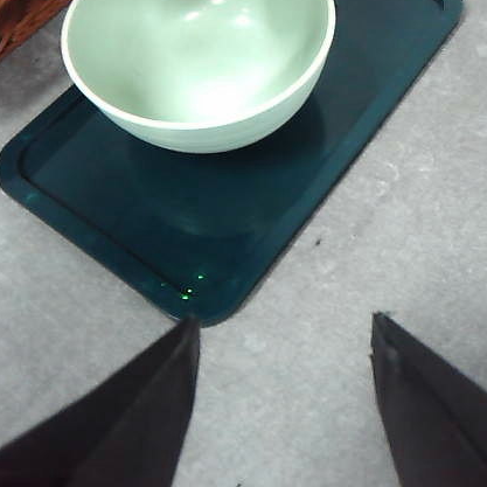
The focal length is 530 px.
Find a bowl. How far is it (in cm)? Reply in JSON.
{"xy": [199, 41], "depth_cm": 31.2}
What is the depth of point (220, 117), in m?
0.300
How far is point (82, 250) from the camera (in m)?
0.268
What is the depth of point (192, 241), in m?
0.271
